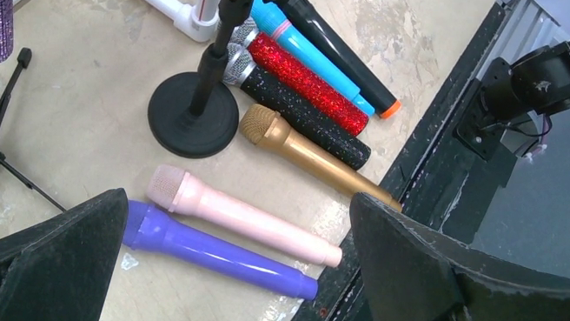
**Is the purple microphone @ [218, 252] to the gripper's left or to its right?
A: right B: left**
B

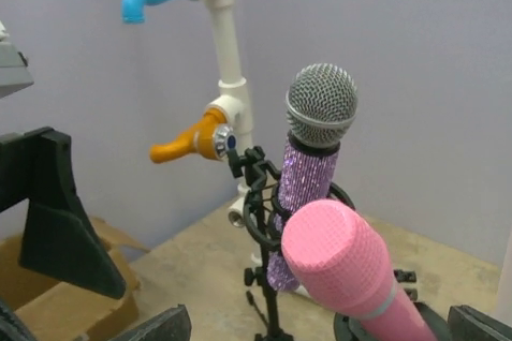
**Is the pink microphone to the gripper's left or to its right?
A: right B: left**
A

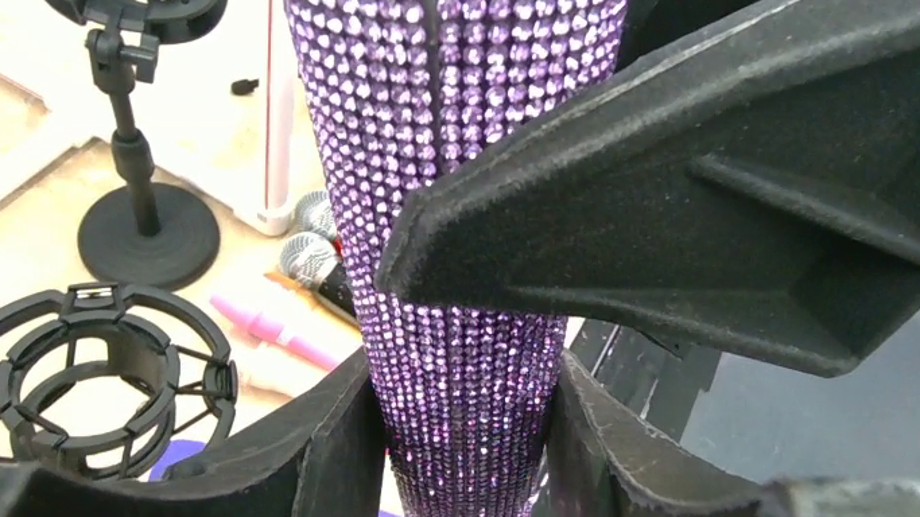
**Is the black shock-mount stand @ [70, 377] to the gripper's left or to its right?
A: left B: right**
A

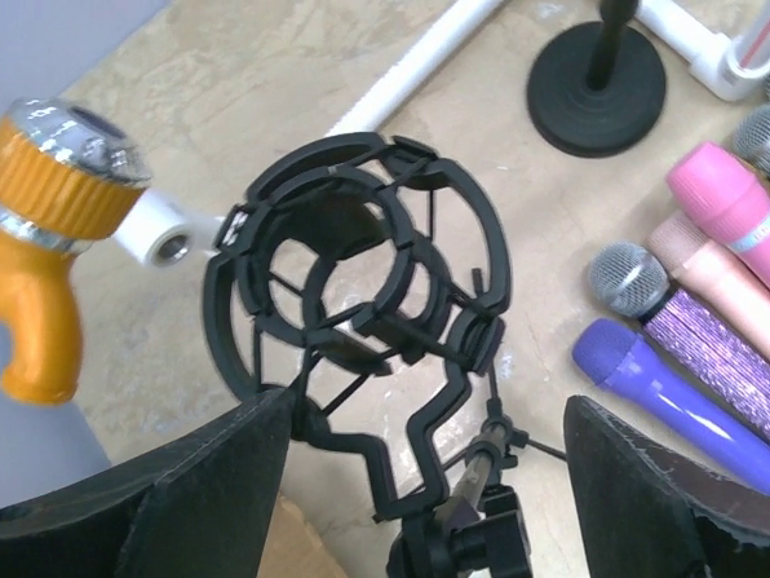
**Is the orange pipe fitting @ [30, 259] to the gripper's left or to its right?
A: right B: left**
B

